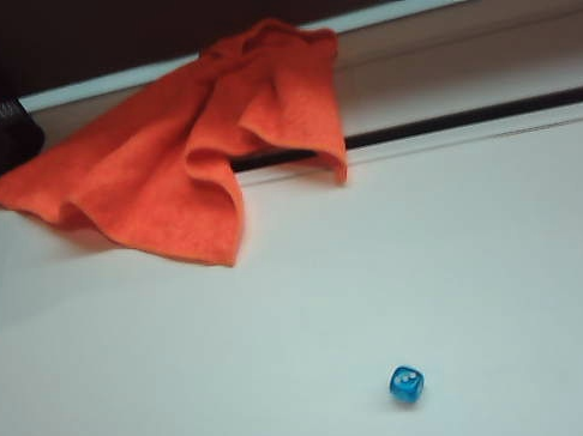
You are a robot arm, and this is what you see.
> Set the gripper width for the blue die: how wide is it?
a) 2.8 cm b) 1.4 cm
b
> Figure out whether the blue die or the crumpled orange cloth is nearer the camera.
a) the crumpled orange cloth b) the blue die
b
